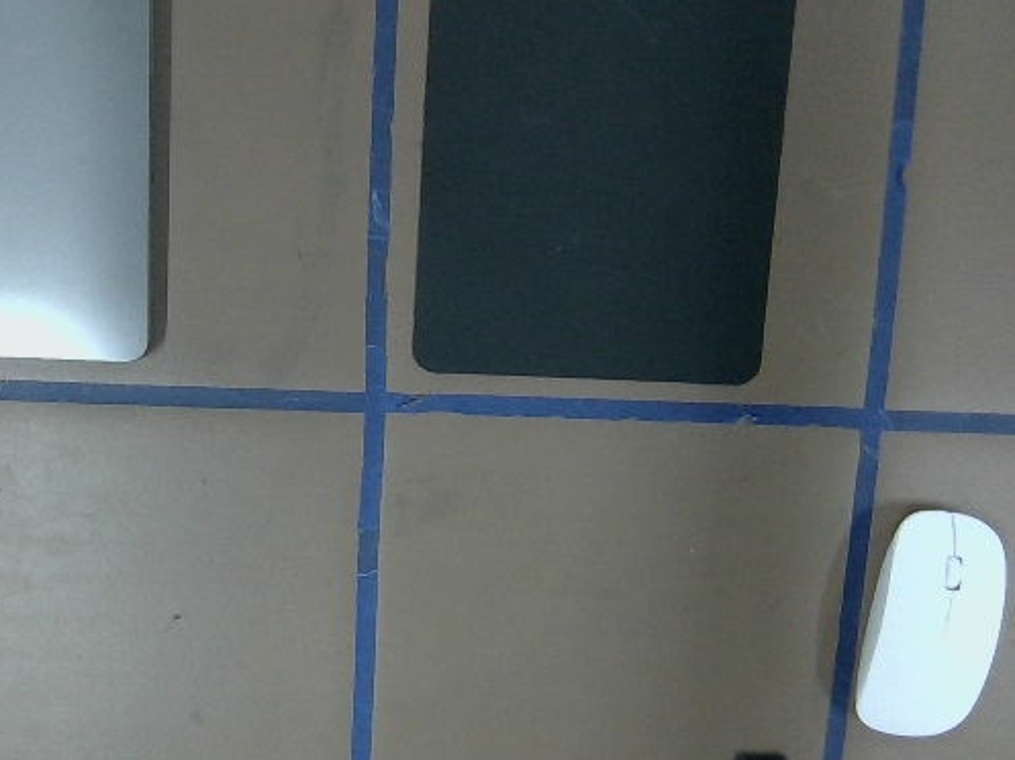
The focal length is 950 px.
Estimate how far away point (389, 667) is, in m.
0.473
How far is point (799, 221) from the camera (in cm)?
43.9
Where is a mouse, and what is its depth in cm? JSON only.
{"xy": [942, 585], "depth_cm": 44.8}
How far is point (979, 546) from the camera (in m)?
0.452
